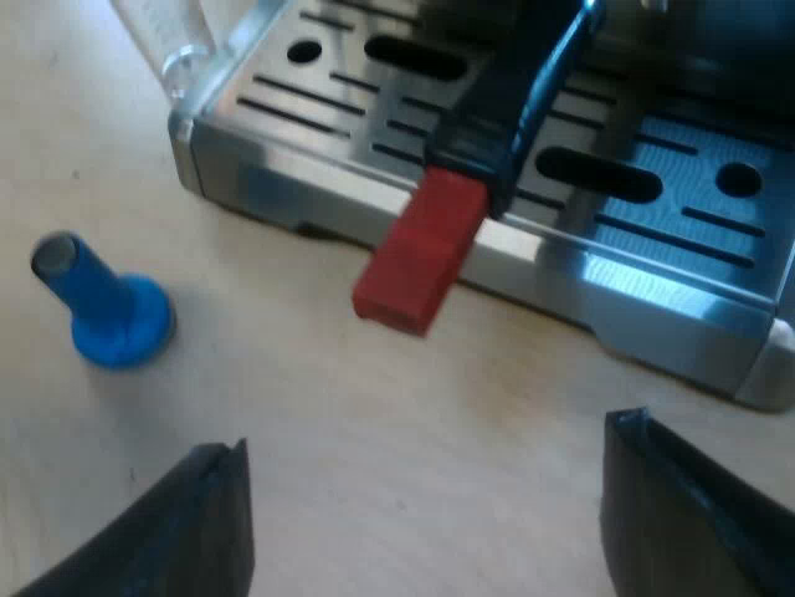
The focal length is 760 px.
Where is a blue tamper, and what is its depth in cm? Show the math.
Pixel: (109, 311)
Edges: (31, 267), (162, 345)
Size in the image = √((162 − 31)² + (345 − 267)²) = 152 px
Physical size ≈ 7.3 cm
Distance = focal length × physical size ÷ size in the image = 760 × 7.3 ÷ 152 = 36.5 cm
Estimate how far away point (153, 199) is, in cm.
43.9
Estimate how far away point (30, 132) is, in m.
0.478
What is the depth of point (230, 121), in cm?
38.1
